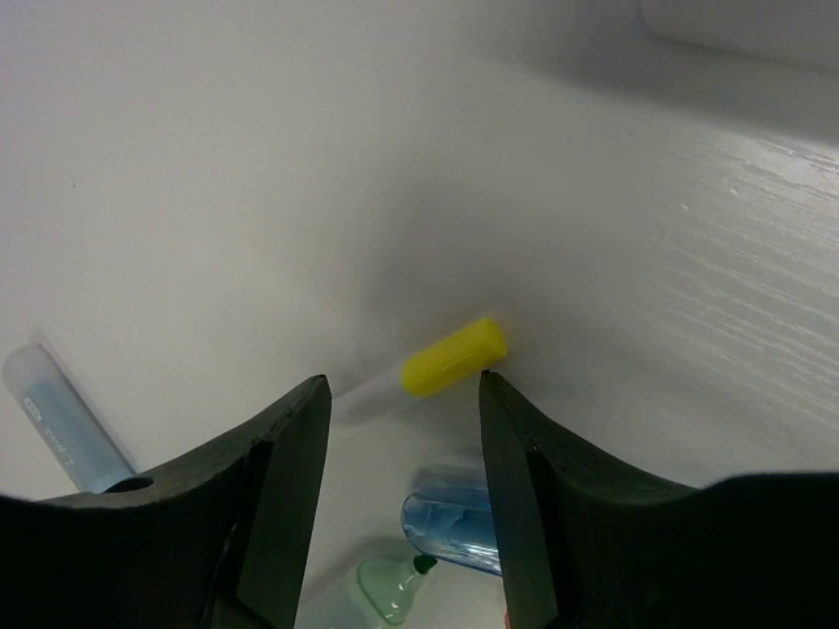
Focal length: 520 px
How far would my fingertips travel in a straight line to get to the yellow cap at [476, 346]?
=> 2.4 centimeters.
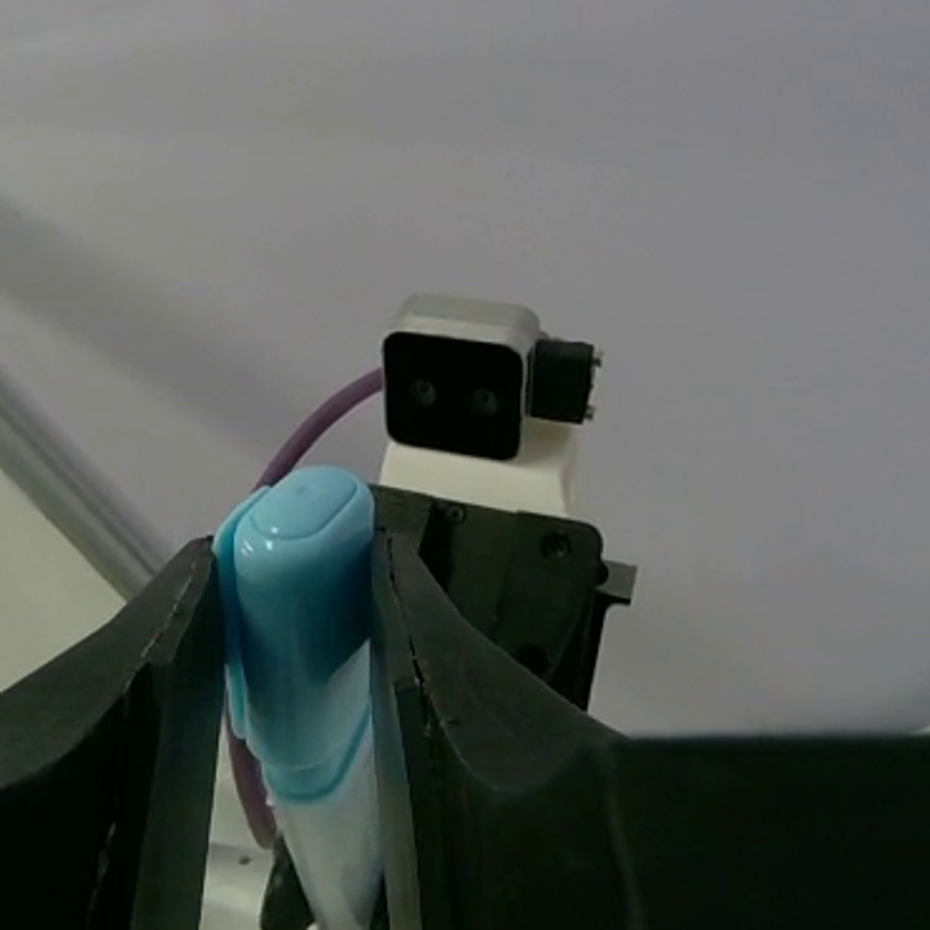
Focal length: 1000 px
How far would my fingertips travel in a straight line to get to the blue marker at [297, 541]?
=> 1.9 centimeters.
